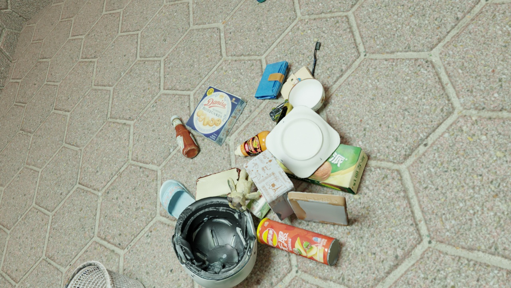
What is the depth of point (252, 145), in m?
1.133
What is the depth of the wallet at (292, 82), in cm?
119.2
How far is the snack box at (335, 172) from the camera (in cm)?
101.4
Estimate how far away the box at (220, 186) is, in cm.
115.7
